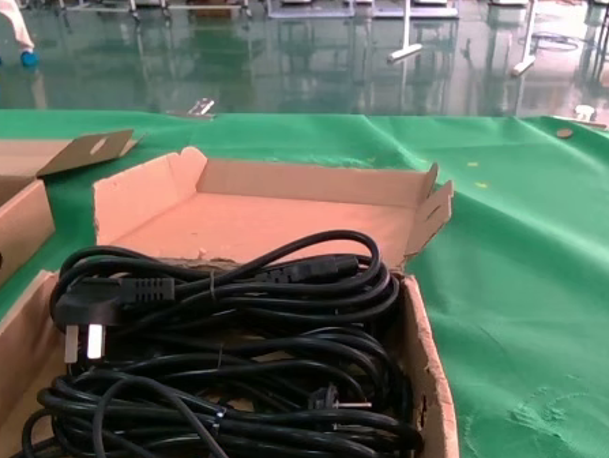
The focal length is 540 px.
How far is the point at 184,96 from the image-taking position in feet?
10.663

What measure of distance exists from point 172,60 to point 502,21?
8.797 ft

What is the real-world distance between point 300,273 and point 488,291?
157 millimetres

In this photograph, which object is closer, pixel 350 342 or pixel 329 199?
pixel 350 342

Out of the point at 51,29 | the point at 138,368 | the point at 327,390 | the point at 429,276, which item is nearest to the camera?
the point at 327,390

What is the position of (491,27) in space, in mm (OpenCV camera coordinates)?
(1488, -1598, 4251)

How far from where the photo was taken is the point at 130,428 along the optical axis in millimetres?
271

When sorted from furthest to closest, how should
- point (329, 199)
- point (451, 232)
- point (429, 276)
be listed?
point (329, 199) → point (451, 232) → point (429, 276)

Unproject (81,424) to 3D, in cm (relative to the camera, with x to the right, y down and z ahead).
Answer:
(-11.4, 10.0, 27.1)

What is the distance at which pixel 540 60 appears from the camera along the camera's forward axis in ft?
11.579

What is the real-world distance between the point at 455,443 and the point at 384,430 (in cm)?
5.7

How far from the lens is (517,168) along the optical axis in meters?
0.583

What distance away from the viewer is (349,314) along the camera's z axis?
31.9 cm

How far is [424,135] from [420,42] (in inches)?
142.47

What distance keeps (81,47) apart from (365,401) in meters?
4.750

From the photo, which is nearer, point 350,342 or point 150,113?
point 350,342

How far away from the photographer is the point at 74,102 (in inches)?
127.27

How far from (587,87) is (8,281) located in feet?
10.900

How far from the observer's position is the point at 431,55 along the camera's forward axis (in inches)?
147.36

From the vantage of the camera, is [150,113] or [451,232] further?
[150,113]

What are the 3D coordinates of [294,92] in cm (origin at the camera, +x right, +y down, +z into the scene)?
(-5.2, -80.3, 319.9)

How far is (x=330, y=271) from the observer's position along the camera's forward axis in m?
0.331

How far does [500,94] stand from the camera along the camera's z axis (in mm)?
3001
